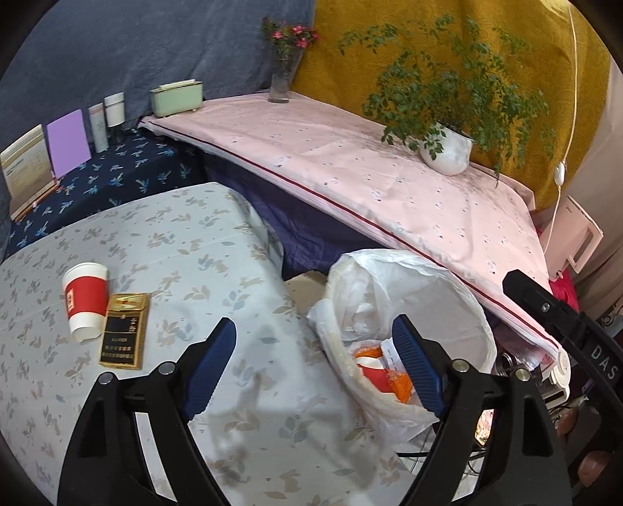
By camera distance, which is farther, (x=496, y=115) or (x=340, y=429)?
(x=496, y=115)

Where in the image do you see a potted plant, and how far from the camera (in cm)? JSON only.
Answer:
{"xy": [446, 150], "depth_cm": 54.2}

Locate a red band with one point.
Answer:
[86,302]

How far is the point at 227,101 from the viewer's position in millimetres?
821

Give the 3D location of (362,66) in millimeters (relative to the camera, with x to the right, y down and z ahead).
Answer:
(205, -761, 748)

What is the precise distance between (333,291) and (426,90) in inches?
24.99

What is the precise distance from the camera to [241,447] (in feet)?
0.505

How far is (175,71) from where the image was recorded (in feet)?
2.081

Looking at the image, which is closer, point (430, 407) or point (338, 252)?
point (430, 407)

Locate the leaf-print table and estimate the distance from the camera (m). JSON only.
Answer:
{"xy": [218, 257], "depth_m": 0.303}

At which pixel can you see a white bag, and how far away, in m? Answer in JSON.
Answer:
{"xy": [413, 296], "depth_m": 0.382}

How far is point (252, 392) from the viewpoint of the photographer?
0.194 metres

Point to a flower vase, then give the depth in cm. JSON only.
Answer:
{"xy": [280, 84], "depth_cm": 86.7}

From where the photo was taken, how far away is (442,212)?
1.427 ft

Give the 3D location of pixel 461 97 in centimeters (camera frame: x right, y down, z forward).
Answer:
(39.4, -41.1, 44.1)

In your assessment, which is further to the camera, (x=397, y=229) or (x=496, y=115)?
(x=496, y=115)

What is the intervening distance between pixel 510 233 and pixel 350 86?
85.7 cm

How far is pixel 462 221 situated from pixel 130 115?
1151 mm

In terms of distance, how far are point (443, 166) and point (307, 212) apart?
41.4 cm

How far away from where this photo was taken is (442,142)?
534 millimetres

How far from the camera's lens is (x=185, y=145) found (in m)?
0.631

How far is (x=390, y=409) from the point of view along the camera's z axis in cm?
17.1
